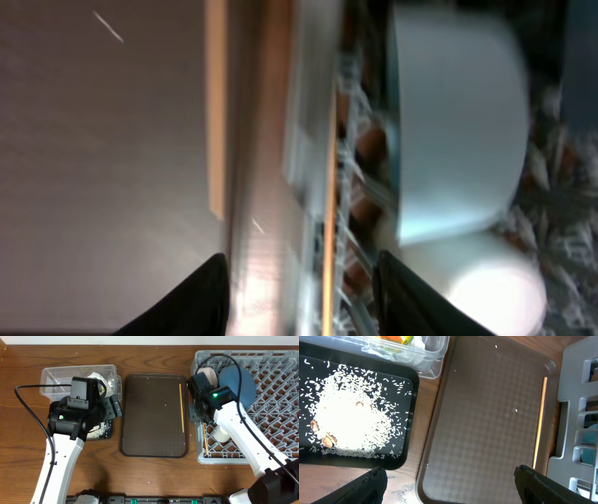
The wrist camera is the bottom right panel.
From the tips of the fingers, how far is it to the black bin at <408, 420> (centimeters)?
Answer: 23.3 cm.
